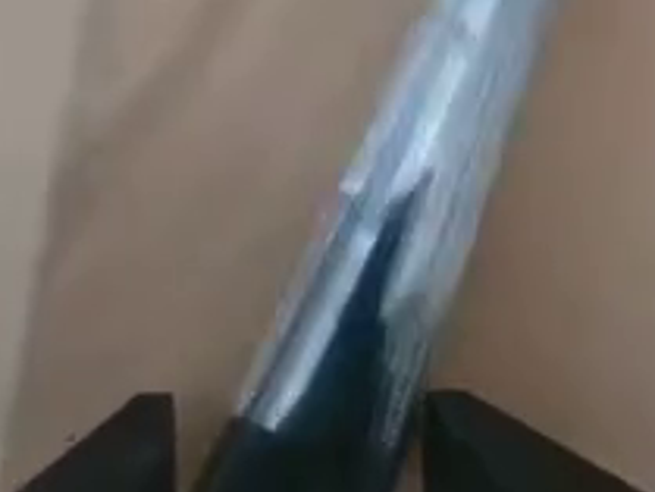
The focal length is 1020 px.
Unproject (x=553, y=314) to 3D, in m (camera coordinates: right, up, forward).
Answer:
(0.019, -0.006, 0.091)

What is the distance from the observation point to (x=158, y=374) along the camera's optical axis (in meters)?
0.090

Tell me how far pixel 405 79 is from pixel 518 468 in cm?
3.4

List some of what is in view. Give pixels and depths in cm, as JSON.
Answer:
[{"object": "silver knife", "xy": [390, 286], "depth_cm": 9.1}]

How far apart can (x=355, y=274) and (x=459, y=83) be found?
0.062 ft

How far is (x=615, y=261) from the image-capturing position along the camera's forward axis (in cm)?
9.1

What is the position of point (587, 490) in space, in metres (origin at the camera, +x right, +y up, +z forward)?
(0.020, -0.019, 0.082)

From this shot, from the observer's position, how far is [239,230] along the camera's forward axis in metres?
0.090

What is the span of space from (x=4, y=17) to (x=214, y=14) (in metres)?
0.019

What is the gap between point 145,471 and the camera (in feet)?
0.267

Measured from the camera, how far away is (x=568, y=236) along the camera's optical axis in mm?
90

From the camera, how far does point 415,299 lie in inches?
3.58

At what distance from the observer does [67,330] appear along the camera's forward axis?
89mm

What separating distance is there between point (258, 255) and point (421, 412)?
2.0 cm

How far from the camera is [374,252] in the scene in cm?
9.1
